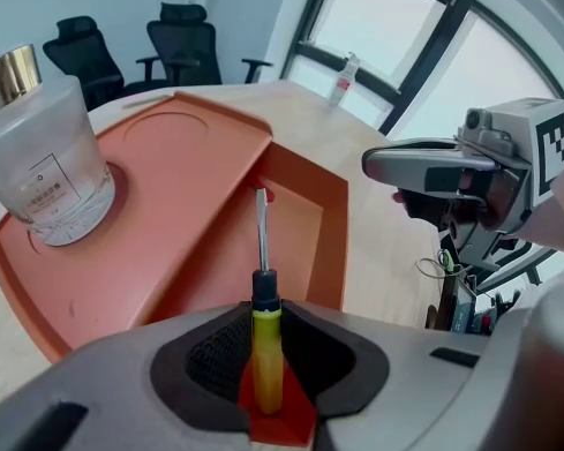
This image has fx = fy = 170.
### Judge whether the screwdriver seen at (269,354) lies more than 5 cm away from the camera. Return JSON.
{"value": true}

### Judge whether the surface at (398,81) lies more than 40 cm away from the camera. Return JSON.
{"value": true}

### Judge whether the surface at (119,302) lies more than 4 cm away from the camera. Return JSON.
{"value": true}

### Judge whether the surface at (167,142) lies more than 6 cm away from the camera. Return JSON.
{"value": true}

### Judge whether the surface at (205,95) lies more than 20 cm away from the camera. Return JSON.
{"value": true}

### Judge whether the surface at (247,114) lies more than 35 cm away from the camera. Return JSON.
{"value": false}

